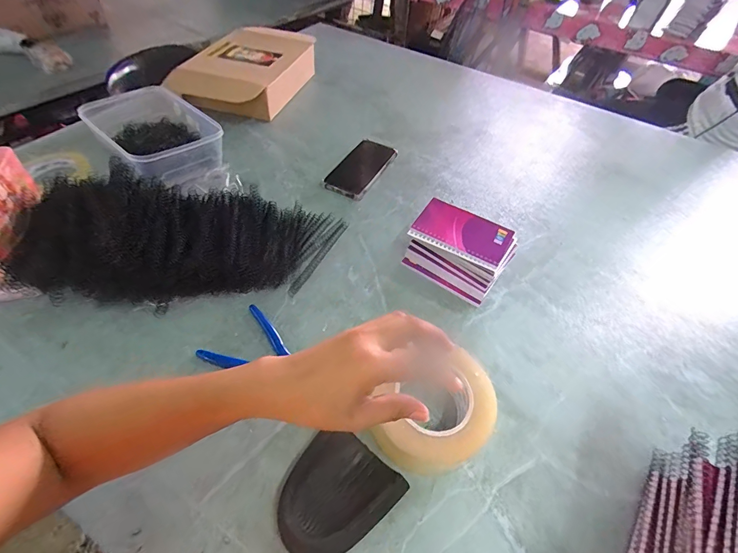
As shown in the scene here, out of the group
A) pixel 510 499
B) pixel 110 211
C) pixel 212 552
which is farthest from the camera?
pixel 110 211

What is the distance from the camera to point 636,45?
1.56 m

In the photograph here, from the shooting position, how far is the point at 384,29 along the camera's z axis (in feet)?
7.98

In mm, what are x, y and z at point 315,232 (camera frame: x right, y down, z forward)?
(-85, -70, 582)

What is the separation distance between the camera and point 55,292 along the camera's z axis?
1.619 feet

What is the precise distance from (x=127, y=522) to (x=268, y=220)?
0.41m

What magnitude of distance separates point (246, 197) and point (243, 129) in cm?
30.4

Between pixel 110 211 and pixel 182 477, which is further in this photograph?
pixel 110 211

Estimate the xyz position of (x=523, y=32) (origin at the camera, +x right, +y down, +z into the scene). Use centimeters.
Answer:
(79.0, -124.9, 186.5)

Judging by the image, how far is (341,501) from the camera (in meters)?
0.34

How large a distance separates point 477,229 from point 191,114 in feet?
1.99

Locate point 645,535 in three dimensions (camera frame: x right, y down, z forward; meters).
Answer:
(0.259, 0.243, 0.341)

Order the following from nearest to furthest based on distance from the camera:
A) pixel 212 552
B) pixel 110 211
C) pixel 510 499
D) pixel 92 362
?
pixel 212 552 < pixel 510 499 < pixel 92 362 < pixel 110 211

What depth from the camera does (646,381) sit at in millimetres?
471

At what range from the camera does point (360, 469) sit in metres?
0.35

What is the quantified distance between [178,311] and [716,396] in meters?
0.71

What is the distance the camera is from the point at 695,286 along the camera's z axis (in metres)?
0.60

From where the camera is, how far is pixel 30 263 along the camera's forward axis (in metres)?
0.52

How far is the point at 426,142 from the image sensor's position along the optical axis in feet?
2.63

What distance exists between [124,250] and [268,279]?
0.20 metres

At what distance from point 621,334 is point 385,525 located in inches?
15.84

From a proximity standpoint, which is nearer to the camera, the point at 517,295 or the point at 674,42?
the point at 517,295

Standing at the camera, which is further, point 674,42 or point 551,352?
point 674,42
